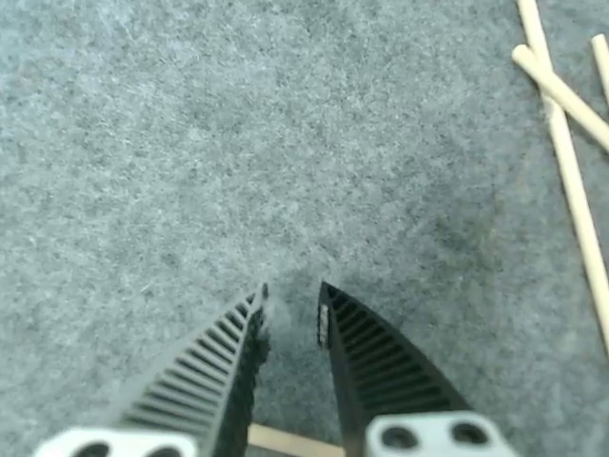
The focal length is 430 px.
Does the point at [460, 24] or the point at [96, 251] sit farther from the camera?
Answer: the point at [460, 24]
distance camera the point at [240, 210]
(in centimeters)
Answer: 14.2 centimetres
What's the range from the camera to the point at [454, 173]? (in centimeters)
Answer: 15.4 centimetres
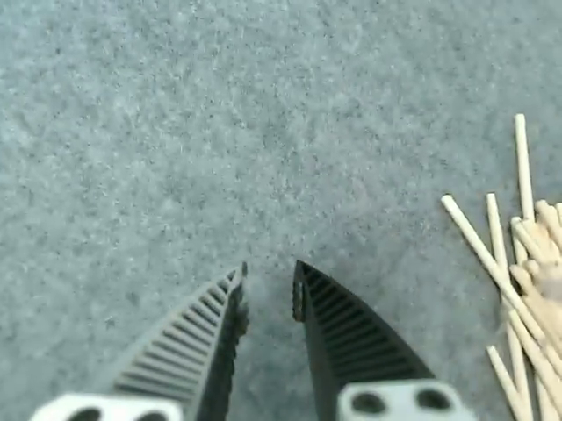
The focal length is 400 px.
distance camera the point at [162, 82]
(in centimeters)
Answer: 18.7 centimetres
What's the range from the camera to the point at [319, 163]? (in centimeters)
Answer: 20.2 centimetres
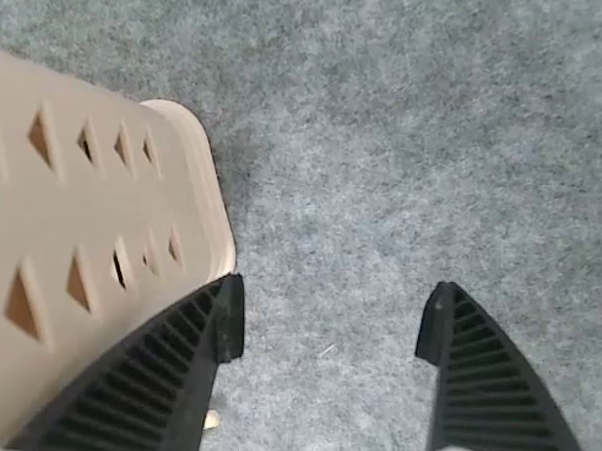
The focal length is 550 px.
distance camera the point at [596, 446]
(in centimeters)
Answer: 18.0 centimetres
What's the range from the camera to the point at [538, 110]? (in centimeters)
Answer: 17.3 centimetres
